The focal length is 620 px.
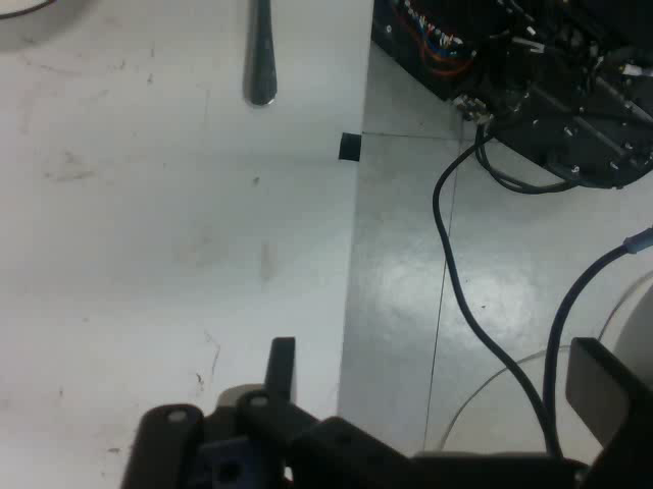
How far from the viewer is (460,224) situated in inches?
41.20

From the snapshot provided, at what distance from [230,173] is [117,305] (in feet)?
0.413

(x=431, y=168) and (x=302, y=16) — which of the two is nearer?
(x=302, y=16)

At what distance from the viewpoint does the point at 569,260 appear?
1.072m

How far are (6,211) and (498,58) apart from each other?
623mm

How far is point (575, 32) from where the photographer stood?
2.562 ft

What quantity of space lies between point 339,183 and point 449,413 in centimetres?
78.1

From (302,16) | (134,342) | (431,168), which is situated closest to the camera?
(302,16)

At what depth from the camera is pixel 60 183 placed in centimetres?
42.5

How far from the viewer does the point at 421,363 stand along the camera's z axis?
1.080m

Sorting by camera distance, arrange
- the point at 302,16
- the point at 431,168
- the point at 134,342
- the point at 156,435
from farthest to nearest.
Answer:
1. the point at 431,168
2. the point at 134,342
3. the point at 302,16
4. the point at 156,435

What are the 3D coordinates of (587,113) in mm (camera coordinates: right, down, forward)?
(353, -178, 846)

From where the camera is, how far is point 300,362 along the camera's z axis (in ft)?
1.510

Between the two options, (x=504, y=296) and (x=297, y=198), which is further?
(x=504, y=296)

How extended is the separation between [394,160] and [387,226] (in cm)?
11.2

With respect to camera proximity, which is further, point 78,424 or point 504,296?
point 504,296

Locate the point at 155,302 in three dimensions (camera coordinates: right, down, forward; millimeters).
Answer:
(-124, 42, 446)

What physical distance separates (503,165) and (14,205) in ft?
2.600

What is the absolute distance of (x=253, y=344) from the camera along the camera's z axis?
0.457m

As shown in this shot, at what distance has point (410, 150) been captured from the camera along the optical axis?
1022 mm

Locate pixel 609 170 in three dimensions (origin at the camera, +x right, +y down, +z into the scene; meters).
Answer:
(0.406, -0.105, 0.895)

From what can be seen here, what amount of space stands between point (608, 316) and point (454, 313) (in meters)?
0.282

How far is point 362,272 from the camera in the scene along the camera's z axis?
104.9 centimetres
